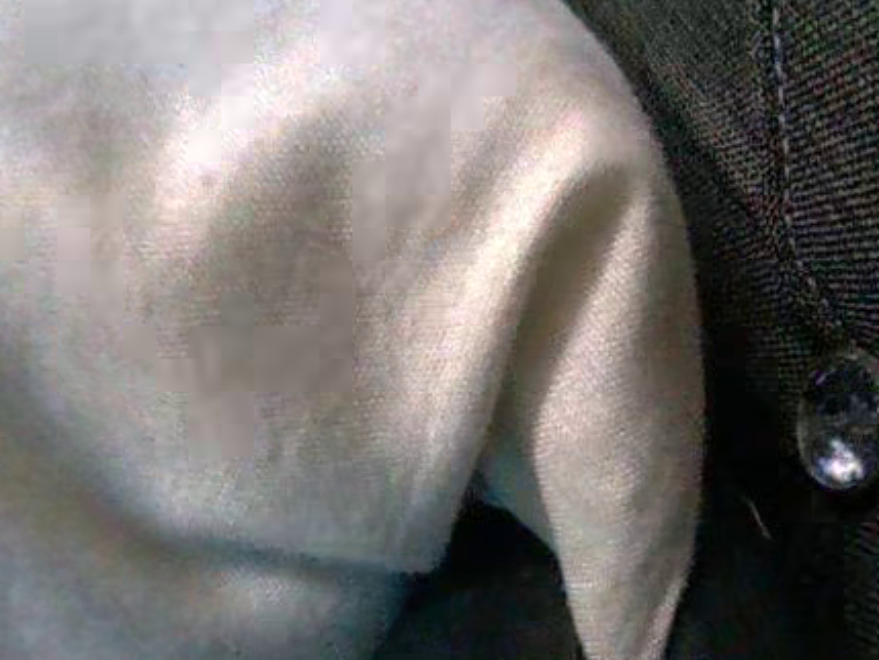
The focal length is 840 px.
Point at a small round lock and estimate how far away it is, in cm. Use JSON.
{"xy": [847, 429], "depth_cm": 7.0}
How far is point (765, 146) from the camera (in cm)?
7.3
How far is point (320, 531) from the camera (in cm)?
6.1
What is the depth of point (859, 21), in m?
0.064
